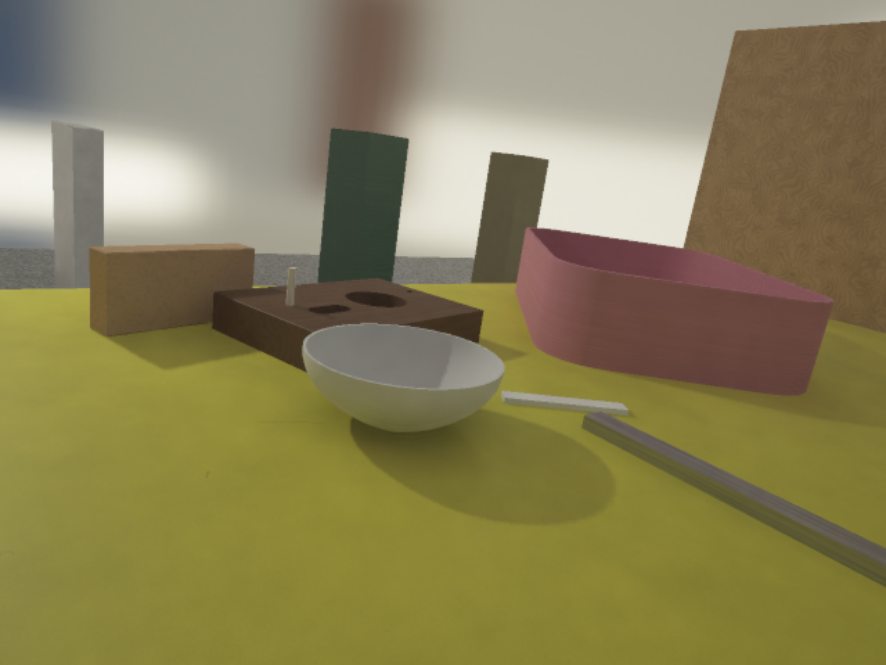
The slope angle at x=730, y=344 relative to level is 90°.
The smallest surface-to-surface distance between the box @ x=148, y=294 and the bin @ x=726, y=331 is 226 mm.
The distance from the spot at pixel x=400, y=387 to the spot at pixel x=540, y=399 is 134 mm.
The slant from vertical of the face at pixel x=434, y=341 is 12°.
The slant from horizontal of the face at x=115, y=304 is 90°.
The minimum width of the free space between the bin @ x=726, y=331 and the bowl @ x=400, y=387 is 139 mm.
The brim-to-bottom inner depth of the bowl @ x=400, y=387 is 35 mm.
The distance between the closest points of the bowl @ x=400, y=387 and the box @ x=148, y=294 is 138 mm.
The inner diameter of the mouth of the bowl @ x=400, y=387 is 101 mm.
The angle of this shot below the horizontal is 15°.
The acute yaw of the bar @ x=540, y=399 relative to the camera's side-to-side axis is 5°.
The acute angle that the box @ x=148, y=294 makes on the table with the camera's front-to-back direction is 34°.
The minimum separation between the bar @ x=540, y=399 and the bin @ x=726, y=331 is 80 mm.
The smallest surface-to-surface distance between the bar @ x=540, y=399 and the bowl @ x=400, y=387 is 33 mm.
